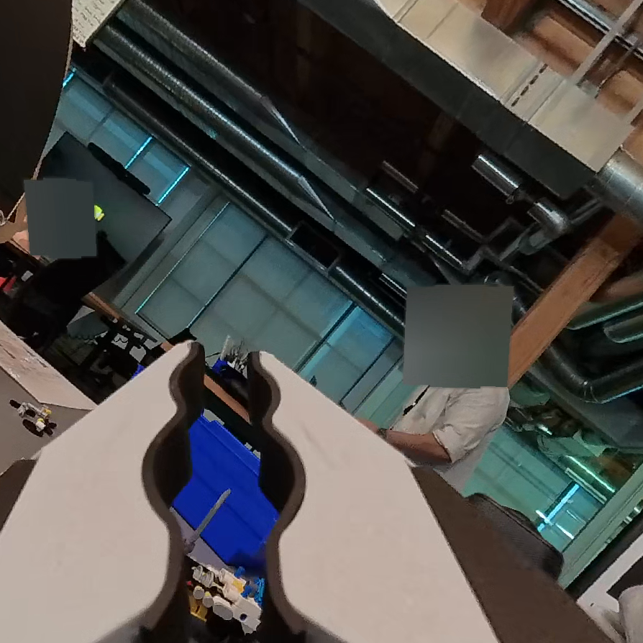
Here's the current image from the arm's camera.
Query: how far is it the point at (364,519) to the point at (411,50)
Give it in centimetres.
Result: 324.3 centimetres
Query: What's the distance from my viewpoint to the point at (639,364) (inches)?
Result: 155.8 inches
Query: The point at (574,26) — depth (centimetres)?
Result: 352.7 centimetres
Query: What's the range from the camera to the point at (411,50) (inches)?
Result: 120.0 inches
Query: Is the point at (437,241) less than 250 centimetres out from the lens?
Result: no
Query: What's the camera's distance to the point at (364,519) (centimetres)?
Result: 8.3 centimetres
